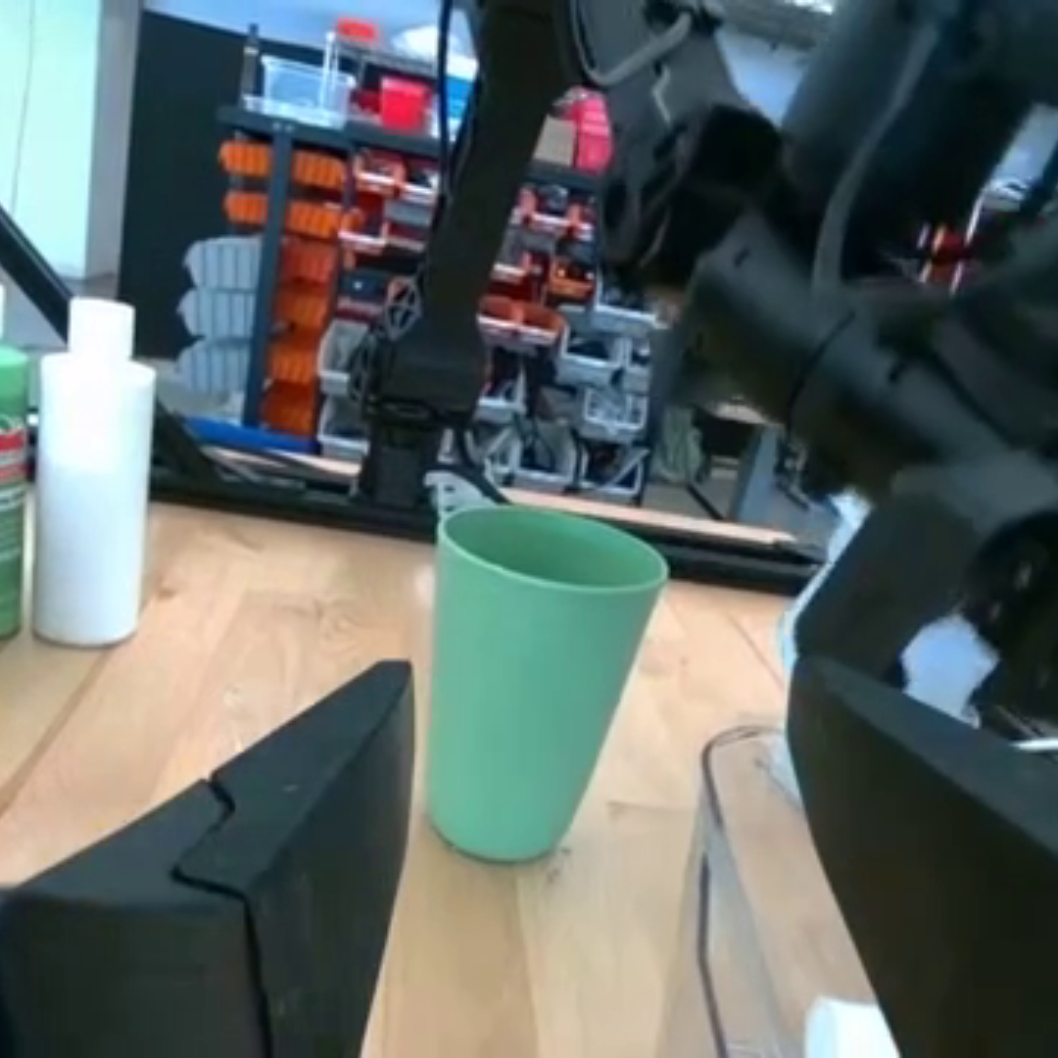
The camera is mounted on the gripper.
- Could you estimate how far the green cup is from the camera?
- About 36 cm
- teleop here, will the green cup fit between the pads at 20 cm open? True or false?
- True
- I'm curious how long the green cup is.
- About 13 cm
